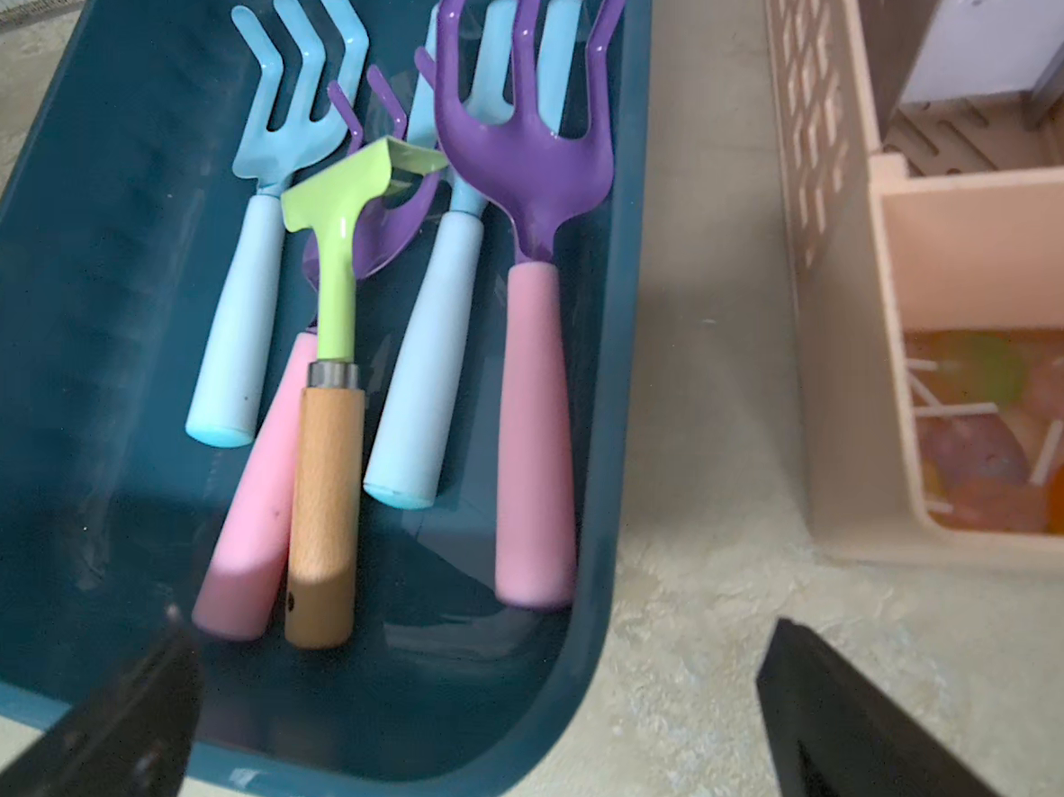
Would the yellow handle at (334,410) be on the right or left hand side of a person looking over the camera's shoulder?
Left
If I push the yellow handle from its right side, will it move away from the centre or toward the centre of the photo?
Away from the centre
